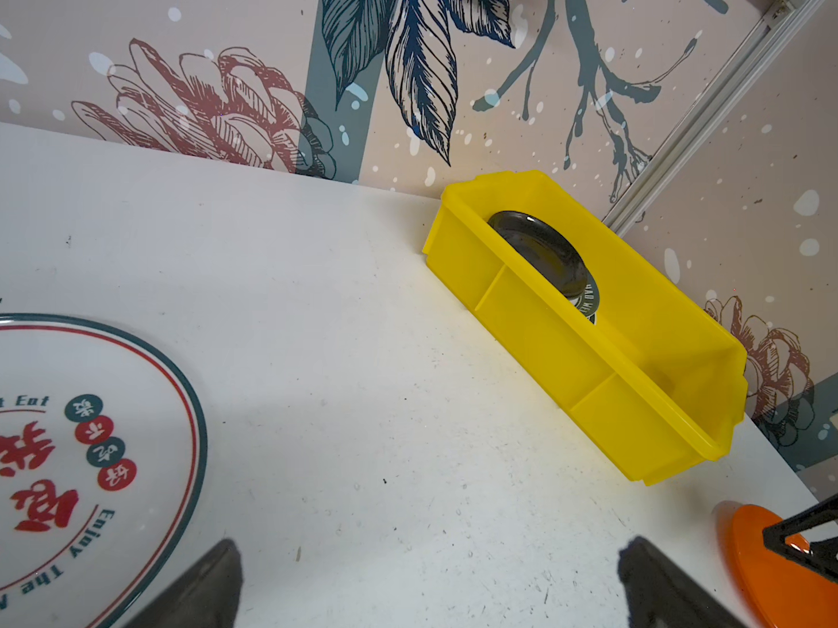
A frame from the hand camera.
Q: I'm trying to figure out the layout here. Is the lettered plate @ (43, 428) on the left or the right of the yellow plastic bin @ (648, 380) in the photo?
a. right b. left
A: b. left
Q: In this wrist-camera image, is the lettered plate @ (43, 428) farther from the camera than the yellow plastic bin @ (648, 380) or closer to it?
a. closer b. farther
A: a. closer
